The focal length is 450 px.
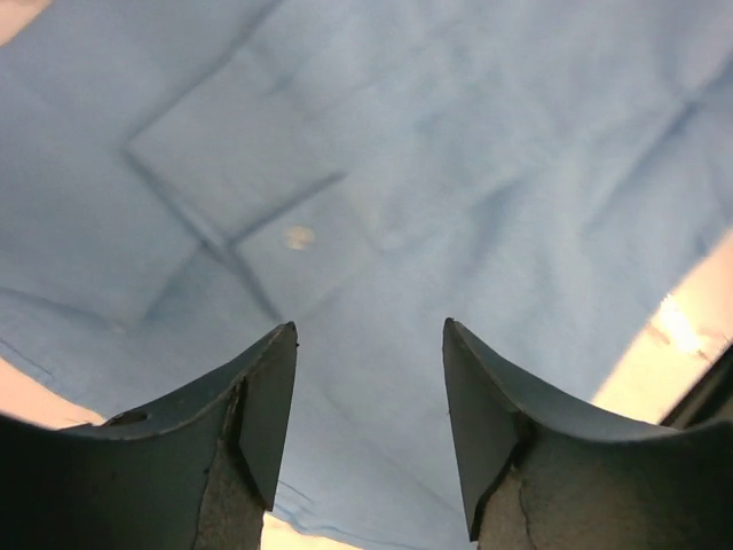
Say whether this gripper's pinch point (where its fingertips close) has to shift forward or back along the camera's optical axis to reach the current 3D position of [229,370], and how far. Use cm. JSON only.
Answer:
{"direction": "back", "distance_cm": 4.8}

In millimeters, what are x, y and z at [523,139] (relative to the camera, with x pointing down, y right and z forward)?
(-78, 85, 253)

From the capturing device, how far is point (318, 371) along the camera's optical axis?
239 mm

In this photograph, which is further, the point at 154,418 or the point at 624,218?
the point at 624,218

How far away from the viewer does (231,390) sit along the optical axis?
0.292 feet

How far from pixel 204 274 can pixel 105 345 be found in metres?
0.055

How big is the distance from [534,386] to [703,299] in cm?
30.7

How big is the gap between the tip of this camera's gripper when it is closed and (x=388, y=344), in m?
0.101

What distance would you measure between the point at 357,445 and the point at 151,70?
21.4 cm

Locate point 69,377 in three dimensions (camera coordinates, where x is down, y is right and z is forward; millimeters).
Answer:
(46, -139, 204)

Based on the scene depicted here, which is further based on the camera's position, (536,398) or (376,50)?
(376,50)

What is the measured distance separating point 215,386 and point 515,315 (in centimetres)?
21.6

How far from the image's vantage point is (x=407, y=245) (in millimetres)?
243

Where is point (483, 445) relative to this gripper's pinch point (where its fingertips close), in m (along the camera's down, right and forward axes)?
(0.018, 0.026, -0.052)

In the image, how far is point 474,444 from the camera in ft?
0.347

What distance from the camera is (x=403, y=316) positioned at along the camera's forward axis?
0.815ft

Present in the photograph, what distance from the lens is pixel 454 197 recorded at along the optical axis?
0.808 feet

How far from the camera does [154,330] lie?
8.22 inches

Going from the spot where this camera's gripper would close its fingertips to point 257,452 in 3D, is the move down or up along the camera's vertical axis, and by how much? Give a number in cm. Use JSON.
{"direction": "down", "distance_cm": 2.1}

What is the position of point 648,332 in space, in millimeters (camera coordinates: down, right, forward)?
(39, 192, 309)

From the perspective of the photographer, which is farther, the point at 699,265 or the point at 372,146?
the point at 699,265

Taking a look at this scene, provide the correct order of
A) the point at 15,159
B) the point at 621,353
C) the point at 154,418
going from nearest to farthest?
the point at 154,418 < the point at 15,159 < the point at 621,353

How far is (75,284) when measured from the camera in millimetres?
197

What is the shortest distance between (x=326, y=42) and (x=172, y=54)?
0.069 m

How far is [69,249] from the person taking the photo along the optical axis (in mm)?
194

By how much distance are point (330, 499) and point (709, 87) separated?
1.139ft

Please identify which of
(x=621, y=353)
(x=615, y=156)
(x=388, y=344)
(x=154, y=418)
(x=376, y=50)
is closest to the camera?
(x=154, y=418)
